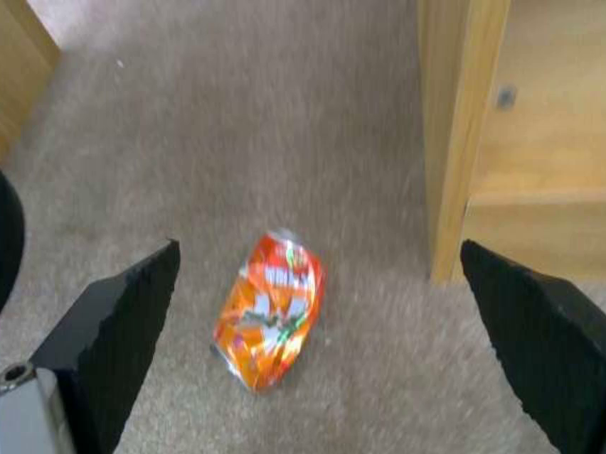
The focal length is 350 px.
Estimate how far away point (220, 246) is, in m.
0.424
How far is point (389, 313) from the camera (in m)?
0.344
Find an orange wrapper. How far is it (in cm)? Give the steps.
Position in the image: (269, 315)
Opposite edges: (231, 291), (309, 330)
Apparent size = sqrt((309 - 231)^2 + (330 - 291)^2) = 87 px
Actual size ≈ 8.2 cm
Distance from the camera = focal length * actual size / apparent size = 350 * 8.2 / 87 = 33.0 cm
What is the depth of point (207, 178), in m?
0.473
